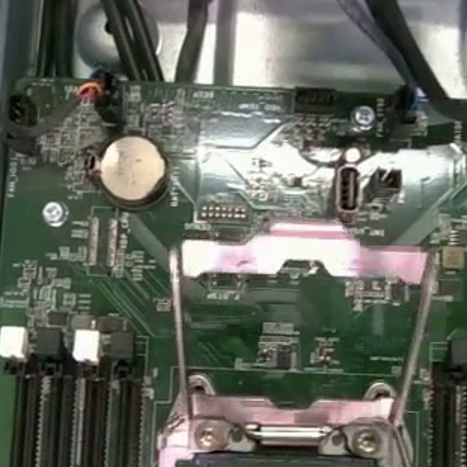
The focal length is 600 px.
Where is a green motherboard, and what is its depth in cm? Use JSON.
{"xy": [293, 330], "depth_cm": 18.3}
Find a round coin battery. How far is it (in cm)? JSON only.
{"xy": [127, 167], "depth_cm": 18.0}
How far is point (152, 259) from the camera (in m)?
0.184
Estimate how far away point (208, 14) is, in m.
0.208
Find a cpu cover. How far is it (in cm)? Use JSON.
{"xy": [308, 258], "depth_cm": 18.5}
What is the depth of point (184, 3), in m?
0.210
